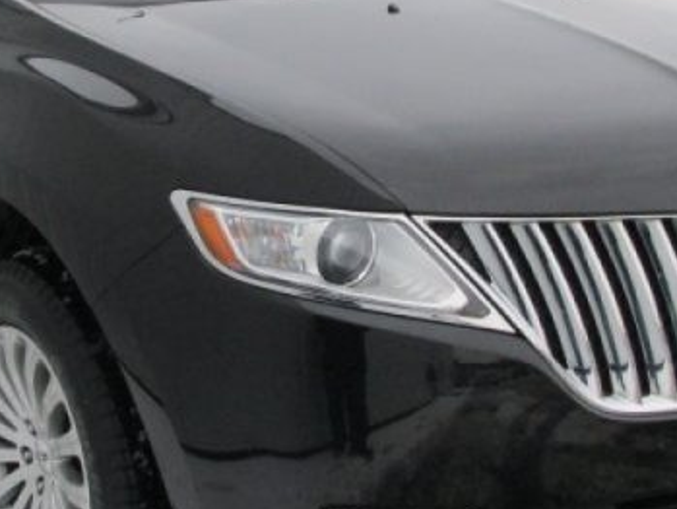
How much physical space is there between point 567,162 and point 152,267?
0.69 metres

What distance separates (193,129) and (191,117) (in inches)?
1.2

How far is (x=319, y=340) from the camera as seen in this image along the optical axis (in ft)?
6.46

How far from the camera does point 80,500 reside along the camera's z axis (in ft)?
7.90

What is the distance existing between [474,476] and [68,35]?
3.78ft

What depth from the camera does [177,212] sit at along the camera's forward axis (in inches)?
82.5

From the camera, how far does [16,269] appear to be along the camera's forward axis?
8.12ft

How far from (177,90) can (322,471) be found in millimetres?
700

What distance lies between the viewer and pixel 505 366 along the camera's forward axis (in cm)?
197

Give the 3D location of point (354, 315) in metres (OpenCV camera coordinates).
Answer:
(0.02, 0.09, 1.97)

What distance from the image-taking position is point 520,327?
1977mm

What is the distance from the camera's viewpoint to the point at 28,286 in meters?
2.41

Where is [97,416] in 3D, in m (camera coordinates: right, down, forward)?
(-0.42, 0.28, 2.26)

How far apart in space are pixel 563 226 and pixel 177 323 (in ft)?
2.04

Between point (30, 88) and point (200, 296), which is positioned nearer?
point (200, 296)

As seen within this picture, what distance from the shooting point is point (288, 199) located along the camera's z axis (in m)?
2.03

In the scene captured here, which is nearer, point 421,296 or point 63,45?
point 421,296

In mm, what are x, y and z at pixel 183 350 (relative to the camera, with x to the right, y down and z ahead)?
(-246, 152, 2067)

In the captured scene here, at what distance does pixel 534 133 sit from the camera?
84.5 inches

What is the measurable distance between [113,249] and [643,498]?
0.94 m

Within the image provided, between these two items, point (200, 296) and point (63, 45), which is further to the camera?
point (63, 45)
